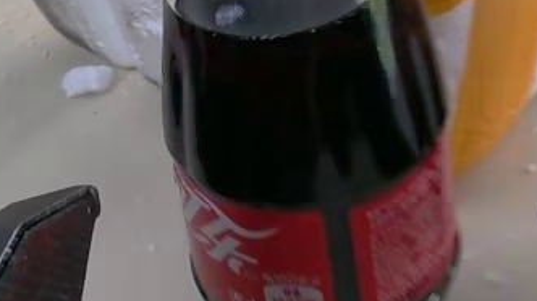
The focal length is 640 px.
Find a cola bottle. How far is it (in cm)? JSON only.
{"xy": [322, 47], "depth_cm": 9.4}
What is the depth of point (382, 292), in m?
0.116
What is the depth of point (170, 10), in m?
0.106
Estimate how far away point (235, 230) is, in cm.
11.0
